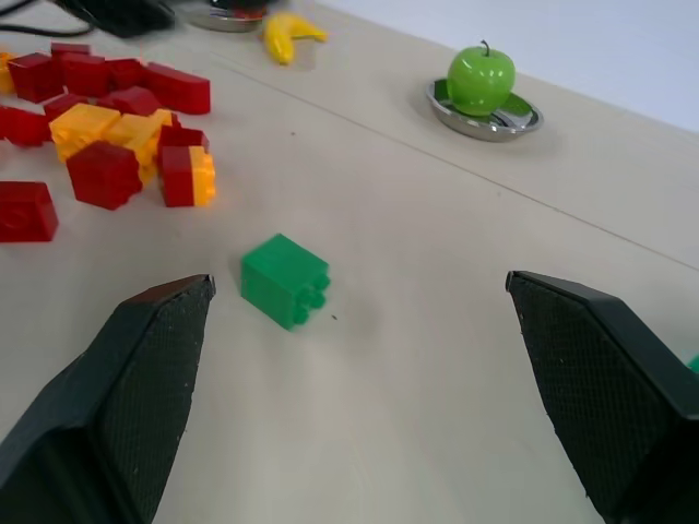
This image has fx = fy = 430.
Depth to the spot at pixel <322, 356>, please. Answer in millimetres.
about 229 millimetres
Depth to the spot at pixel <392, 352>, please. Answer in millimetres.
about 238 millimetres
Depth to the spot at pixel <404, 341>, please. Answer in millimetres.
about 246 millimetres
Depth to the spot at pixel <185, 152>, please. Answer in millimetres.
about 295 millimetres
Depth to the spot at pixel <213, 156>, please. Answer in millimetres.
about 353 millimetres
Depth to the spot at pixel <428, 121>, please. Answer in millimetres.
about 483 millimetres
